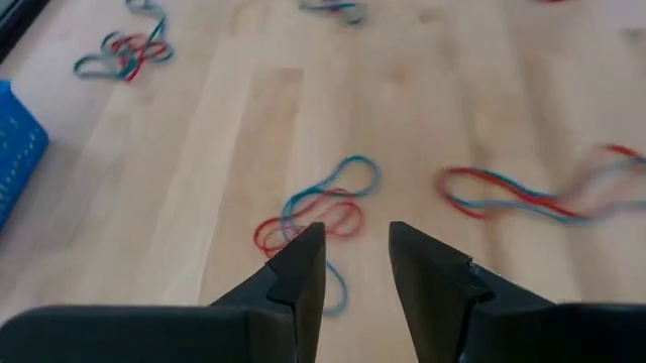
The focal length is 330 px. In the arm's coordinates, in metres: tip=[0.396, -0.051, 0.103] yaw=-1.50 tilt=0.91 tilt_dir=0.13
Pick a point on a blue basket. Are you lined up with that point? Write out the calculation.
Blue basket: pixel (23, 135)
Spot straight below the gripper: (356, 307)
Error right in the image ≈ -0.268 m
Error up in the image ≈ 0.135 m
Image right, in the arm's axes = (cos(yaw), sin(yaw)) = (cos(-1.50), sin(-1.50)) = (0.071, -0.997)
Image up, in the arm's axes = (-sin(yaw), cos(yaw)) = (0.997, 0.071)
Move = error right · image right + error up · image up = -0.268 · (0.071, -0.997) + 0.135 · (0.997, 0.071) = (0.116, 0.277) m
Target = tip + move = (0.396, -0.051) + (0.116, 0.277) = (0.512, 0.226) m
Distance to move = √(0.116² + 0.277²) = 0.300 m
Lined up (within 0.02 m)? 0.300 ≥ 0.02, so no
